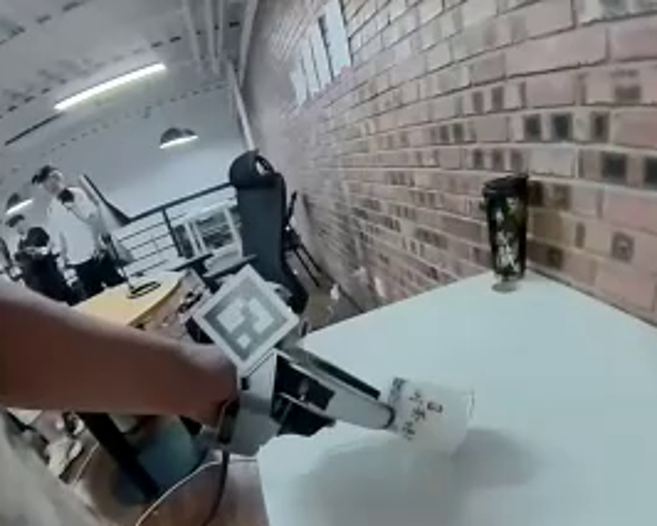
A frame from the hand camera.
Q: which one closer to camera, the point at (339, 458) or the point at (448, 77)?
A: the point at (339, 458)
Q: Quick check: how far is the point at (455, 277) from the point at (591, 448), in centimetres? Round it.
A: 82 cm
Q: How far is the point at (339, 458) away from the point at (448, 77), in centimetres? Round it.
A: 85 cm
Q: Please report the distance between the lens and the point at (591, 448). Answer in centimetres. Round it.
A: 28 cm
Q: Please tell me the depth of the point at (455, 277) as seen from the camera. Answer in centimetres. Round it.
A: 108 cm
